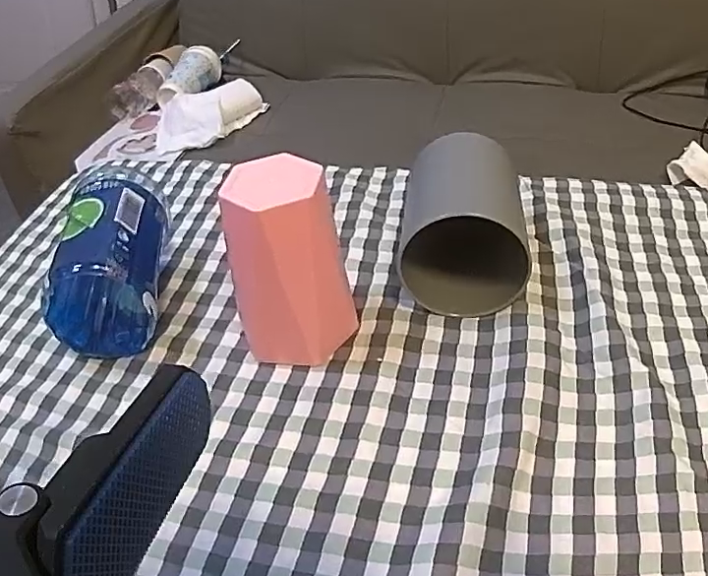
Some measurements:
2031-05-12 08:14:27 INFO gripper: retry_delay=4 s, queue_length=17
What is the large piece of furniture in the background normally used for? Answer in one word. Sitting
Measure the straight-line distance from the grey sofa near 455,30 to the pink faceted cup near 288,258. 35.9 inches.
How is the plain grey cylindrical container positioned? Lying on its side
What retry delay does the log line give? The log line gives a retry delay of 4 s.
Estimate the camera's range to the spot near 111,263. 11.9 inches.
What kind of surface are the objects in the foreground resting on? They are resting on a cloth with a checked pattern.
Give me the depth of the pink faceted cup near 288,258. 11.0 inches.
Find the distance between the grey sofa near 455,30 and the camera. 40.9 inches.
